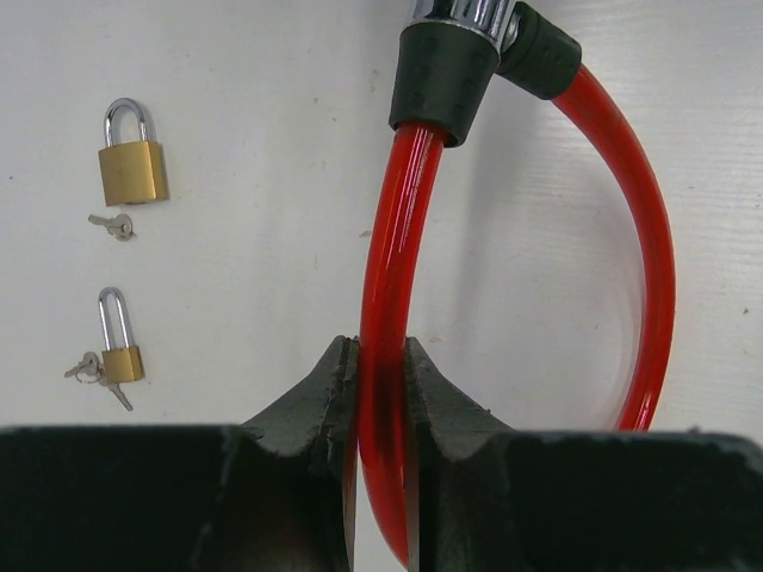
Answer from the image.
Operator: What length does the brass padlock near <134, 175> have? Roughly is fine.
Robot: 7 cm
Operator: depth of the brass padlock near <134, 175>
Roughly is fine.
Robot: 32 cm
